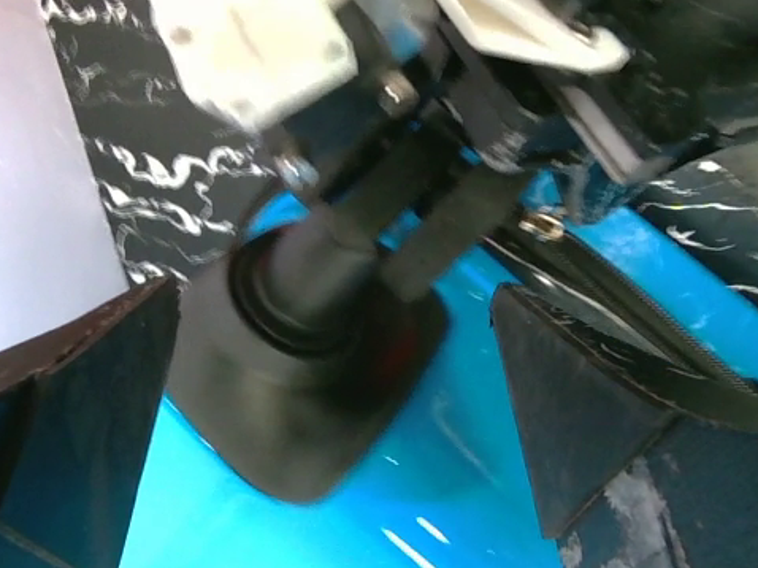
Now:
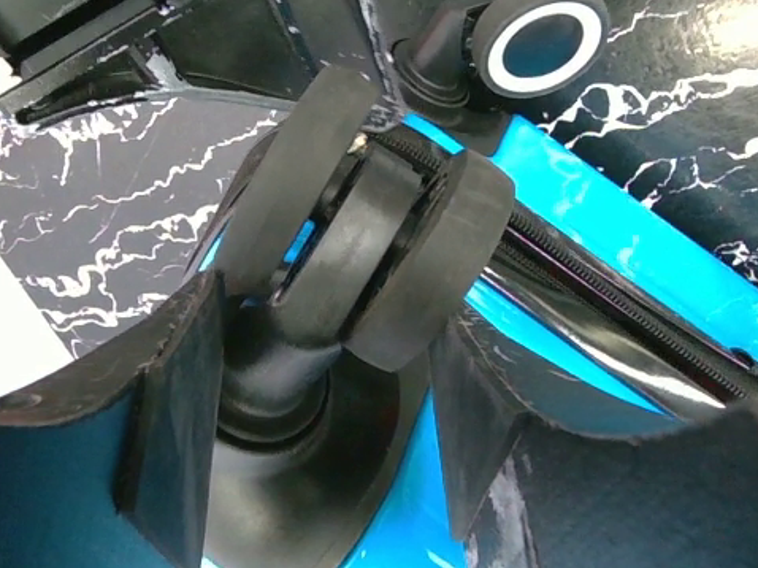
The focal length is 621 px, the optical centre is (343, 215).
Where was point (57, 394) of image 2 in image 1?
on the gripper
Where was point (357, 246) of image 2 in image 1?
moved
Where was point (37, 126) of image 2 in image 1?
moved
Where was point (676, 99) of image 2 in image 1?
out of view
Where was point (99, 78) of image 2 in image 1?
moved
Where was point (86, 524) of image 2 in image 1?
on the gripper
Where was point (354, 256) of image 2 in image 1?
moved
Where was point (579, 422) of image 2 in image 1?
on the gripper
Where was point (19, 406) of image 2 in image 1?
on the gripper
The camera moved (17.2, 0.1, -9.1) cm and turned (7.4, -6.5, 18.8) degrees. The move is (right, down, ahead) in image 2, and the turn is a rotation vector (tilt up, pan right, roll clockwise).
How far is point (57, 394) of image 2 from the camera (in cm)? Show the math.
Same point in image 1: it moves with the camera, so can't triangulate
Depth by eye ≈ 7.8 cm
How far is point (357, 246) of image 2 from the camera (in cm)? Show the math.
Same point in image 1: it moved, so can't triangulate
Depth by eye ≈ 12.0 cm
